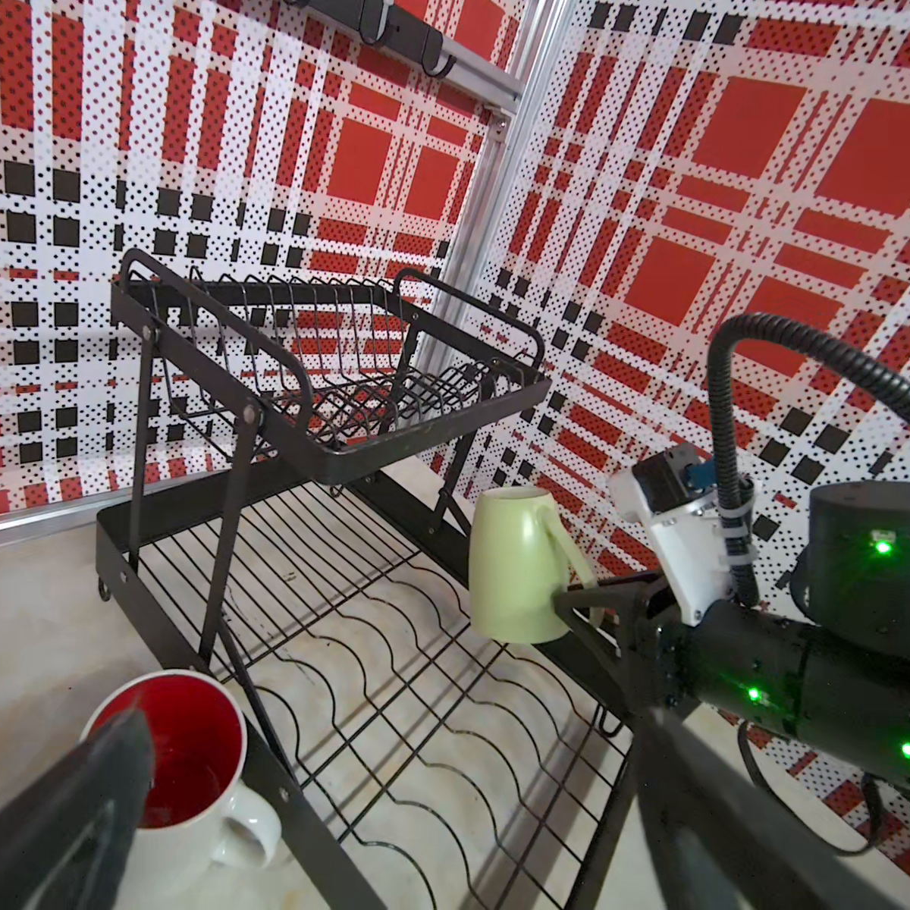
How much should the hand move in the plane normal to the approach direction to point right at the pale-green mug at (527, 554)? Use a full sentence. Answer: To center the pale-green mug at (527, 554) on the tool axis, the gripper moves 4.3 inches right and 6.1 inches down.
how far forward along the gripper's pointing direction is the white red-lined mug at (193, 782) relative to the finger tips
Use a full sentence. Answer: The gripper's remaining advance to be level with the white red-lined mug at (193, 782) is 5.4 inches.
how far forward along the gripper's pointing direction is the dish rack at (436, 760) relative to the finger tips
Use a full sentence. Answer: The gripper's remaining advance to be level with the dish rack is 7.4 inches.
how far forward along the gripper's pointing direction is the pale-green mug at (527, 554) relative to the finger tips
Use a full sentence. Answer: The gripper's remaining advance to be level with the pale-green mug at (527, 554) is 10.0 inches.
